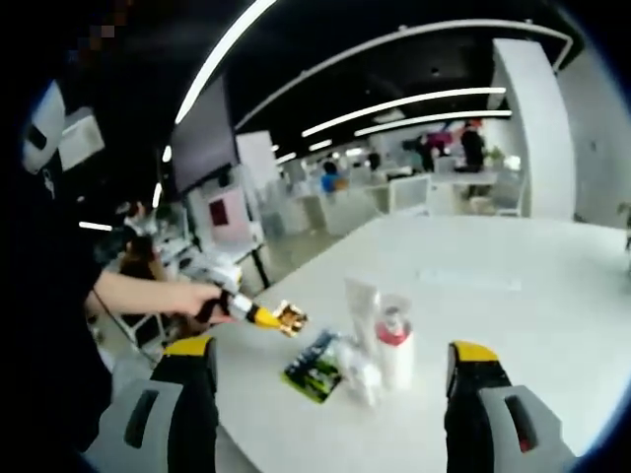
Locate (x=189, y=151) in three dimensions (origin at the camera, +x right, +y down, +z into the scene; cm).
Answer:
(-58.1, -40.1, 66.9)

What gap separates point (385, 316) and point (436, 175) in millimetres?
2951

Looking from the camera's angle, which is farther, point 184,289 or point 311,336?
point 311,336

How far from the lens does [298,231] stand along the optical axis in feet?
13.241

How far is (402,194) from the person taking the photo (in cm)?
172.1

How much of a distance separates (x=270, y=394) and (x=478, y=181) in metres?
2.448

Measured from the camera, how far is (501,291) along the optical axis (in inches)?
14.51

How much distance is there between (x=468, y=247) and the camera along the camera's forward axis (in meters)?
0.603

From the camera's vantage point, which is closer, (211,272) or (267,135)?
(211,272)

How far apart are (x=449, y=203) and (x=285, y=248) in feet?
8.469

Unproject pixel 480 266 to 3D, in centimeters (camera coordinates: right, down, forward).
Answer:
(44.0, 5.7, 48.7)

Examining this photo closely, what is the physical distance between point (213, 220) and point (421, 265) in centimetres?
88.2

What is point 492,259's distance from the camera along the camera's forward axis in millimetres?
495

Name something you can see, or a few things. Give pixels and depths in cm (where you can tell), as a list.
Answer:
- dark sachet (313,367): 34.6 cm
- big white table (514,296)
- white bottle (397,357): 23.2 cm

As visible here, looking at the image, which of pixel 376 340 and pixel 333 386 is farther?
pixel 333 386

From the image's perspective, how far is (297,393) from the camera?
29.7cm

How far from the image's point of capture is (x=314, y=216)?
3.846 m

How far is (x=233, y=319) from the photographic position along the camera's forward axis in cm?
36.8
